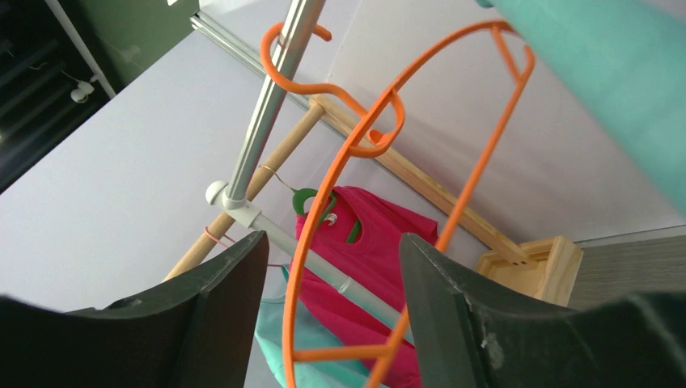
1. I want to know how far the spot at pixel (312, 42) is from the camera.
0.694 m
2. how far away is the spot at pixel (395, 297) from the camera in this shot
0.545 m
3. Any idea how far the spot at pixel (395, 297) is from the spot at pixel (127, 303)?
0.506 m
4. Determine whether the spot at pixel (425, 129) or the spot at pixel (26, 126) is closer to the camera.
the spot at pixel (425, 129)
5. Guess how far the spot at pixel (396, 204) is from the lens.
0.817 m
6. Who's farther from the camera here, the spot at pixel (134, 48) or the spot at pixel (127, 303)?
the spot at pixel (134, 48)
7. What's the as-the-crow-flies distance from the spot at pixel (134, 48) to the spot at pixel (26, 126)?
0.838 m
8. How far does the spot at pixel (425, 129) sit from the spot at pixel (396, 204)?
0.197 m
